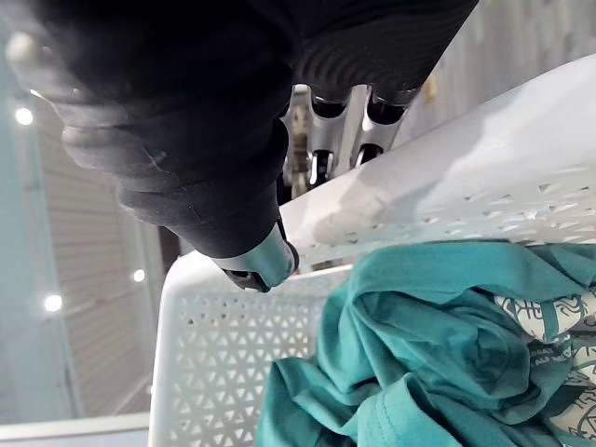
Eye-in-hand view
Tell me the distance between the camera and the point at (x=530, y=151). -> Its depth is about 70 mm.
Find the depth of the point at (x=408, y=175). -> 90 mm from the camera.
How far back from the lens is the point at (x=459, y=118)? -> Roughly 82 mm from the viewpoint.
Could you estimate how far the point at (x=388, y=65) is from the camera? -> Somewhere near 82 mm.
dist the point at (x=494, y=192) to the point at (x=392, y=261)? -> They're about 62 mm apart.
